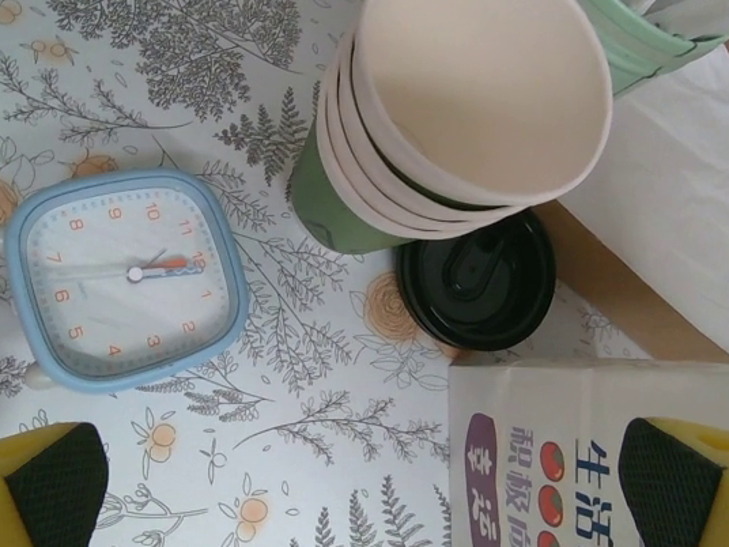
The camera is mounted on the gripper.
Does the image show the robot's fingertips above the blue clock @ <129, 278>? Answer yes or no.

No.

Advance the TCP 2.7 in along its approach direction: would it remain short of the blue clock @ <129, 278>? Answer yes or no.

Yes.

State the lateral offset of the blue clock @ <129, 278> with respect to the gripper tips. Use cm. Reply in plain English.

Measured sideways from the fingers, the position of the blue clock @ <129, 278> is 9.8 cm left.

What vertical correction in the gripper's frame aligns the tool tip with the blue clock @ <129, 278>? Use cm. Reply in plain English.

The up/down offset of the blue clock @ <129, 278> from the tool axis, in the gripper's own frame, is 3.8 cm down.

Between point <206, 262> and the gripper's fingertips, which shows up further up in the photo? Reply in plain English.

Point <206, 262> is further up in the photo.

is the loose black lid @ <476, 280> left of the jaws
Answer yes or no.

No.

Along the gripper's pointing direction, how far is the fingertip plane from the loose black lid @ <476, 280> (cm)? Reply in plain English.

Ignoring sideways offset, the loose black lid @ <476, 280> is ahead of the fingertips along the tool axis by 19.5 cm.

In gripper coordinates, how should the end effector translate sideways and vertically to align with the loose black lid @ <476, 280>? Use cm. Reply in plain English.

In gripper coordinates, pointing the fingers straight at the loose black lid @ <476, 280> calls for a shift of 6.9 cm right and 7.5 cm down.

